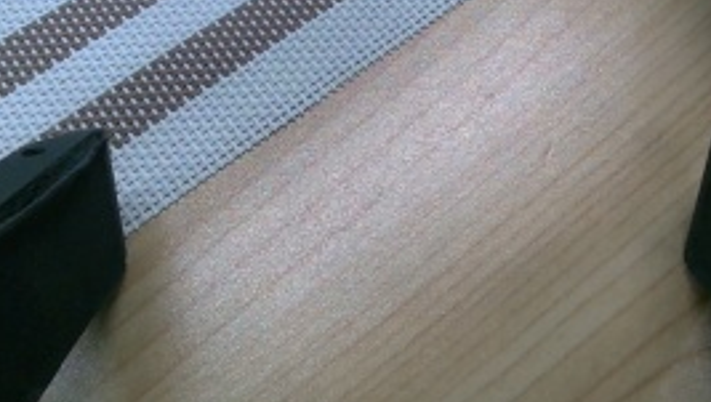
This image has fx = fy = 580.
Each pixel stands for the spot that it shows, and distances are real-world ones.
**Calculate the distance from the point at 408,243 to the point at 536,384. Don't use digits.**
Three centimetres

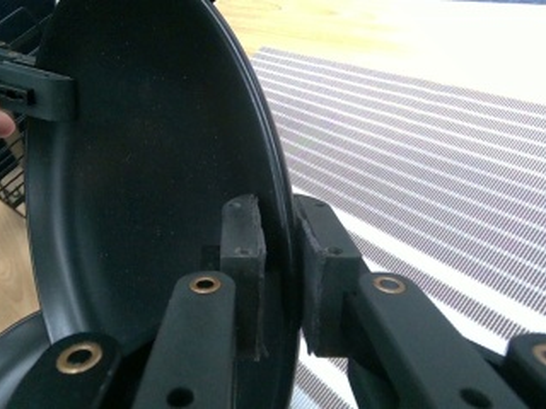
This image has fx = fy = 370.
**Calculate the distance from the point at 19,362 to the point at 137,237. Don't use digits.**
Sixteen centimetres

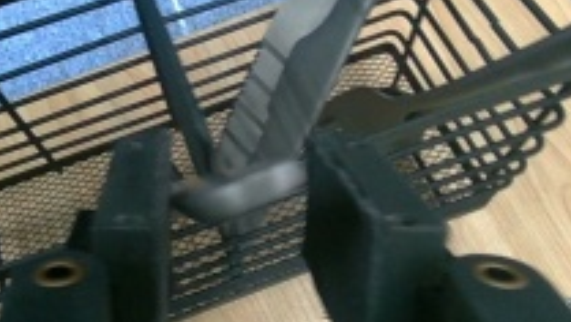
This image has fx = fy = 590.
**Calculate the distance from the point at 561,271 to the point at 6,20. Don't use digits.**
One hundred eleven centimetres

